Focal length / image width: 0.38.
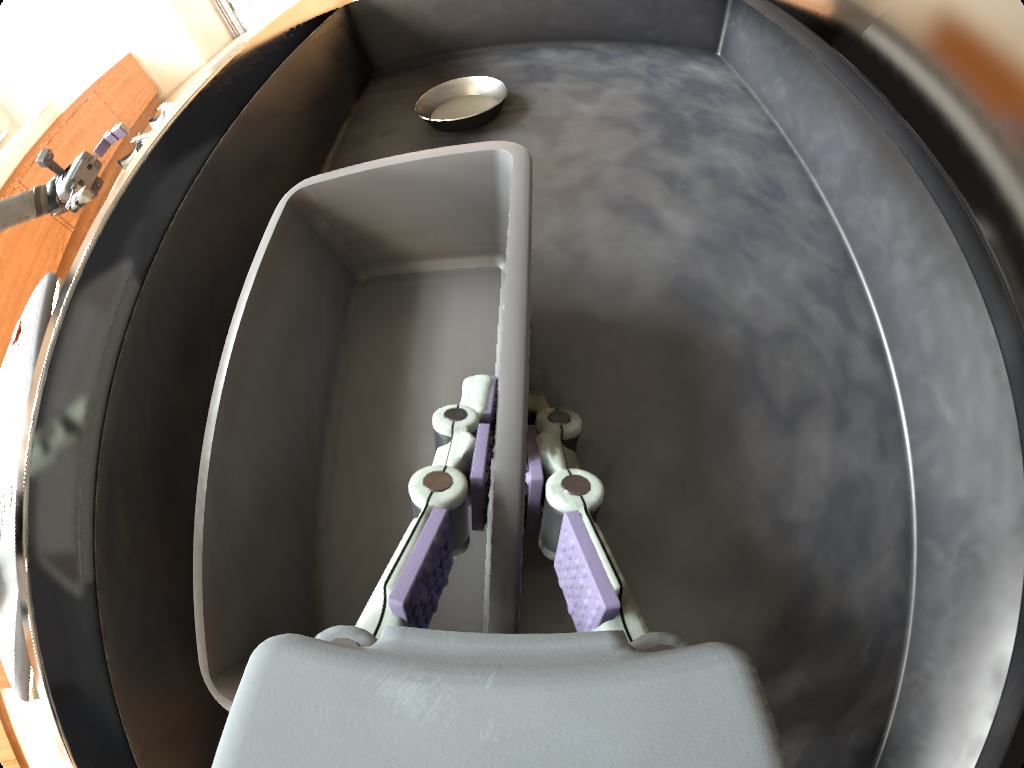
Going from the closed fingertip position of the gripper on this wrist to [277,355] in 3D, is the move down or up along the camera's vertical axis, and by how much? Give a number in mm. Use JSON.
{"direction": "up", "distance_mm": 28}

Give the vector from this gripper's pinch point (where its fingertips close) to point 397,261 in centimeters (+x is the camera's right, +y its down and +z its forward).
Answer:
(-6.4, -8.5, 6.9)

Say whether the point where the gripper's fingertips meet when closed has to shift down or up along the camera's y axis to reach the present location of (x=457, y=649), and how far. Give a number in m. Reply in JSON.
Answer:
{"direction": "down", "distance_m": 0.024}

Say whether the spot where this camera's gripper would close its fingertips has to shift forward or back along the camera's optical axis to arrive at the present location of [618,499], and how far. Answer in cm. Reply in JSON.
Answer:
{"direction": "forward", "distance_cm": 5.1}

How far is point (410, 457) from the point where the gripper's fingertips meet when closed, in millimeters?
62

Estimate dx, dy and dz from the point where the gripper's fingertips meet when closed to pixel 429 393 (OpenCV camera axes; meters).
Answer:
(-0.038, -0.010, 0.045)

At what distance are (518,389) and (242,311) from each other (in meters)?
0.125

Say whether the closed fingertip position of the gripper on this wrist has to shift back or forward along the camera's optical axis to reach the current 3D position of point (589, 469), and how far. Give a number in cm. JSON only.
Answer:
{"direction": "forward", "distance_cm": 5.8}

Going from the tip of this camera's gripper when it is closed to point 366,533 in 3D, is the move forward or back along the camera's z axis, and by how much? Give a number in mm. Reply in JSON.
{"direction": "forward", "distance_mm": 28}

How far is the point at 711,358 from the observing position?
208mm

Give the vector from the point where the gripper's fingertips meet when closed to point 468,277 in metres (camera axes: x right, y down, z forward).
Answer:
(-0.021, -0.073, 0.063)

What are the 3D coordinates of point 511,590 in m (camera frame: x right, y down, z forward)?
(0.000, 0.054, 0.090)

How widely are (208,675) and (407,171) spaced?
236 mm

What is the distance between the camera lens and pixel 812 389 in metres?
0.193

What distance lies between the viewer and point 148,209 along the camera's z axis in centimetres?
13.2

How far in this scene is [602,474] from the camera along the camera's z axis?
0.642 ft

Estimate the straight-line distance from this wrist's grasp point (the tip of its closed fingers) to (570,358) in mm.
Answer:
91

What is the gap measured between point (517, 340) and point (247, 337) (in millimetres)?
118

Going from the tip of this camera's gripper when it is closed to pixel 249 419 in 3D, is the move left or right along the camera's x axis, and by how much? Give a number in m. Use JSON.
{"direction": "left", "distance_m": 0.110}

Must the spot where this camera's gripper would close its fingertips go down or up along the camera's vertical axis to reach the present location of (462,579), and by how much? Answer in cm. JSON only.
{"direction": "down", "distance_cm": 7.2}
